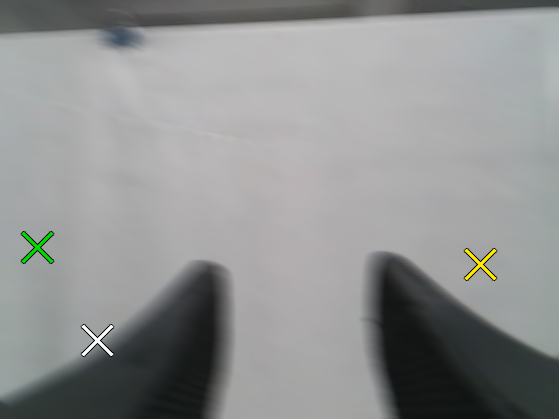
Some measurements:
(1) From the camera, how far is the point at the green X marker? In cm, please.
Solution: 88.4 centimeters
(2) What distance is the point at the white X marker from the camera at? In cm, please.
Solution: 82.2 centimeters
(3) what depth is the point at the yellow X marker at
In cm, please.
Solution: 80.0 centimeters
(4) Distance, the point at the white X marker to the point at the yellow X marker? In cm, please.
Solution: 62.1 centimeters
